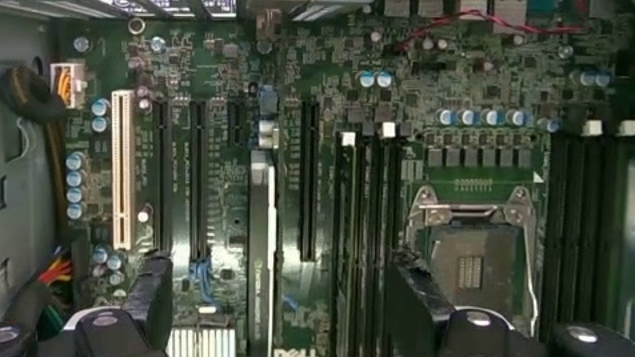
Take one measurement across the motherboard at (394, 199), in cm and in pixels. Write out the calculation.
Actual span ≈ 30.6 cm
Endpoints: (70, 204), (605, 196)
Apparent span = √((605 - 70)² + (204 - 196)²) = 535 px
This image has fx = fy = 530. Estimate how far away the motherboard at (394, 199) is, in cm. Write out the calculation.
Depth = focal length × actual span / apparent span = 530 × 30.6 / 535 = 30.3 cm
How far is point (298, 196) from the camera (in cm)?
29.7
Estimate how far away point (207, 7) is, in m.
0.23
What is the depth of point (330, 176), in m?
0.30
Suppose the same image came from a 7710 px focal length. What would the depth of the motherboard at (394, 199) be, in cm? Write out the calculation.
Depth = focal length × actual span / apparent span = 7710 × 30.6 / 535 = 441.0 cm
